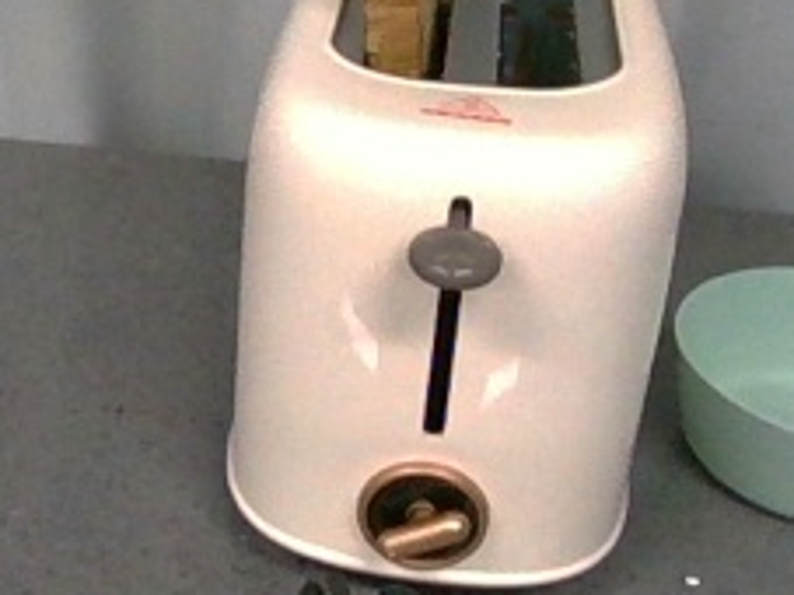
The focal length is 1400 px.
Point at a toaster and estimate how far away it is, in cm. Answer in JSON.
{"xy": [459, 229], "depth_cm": 36.3}
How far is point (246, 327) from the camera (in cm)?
43.1
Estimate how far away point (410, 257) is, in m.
0.354
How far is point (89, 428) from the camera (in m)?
0.530
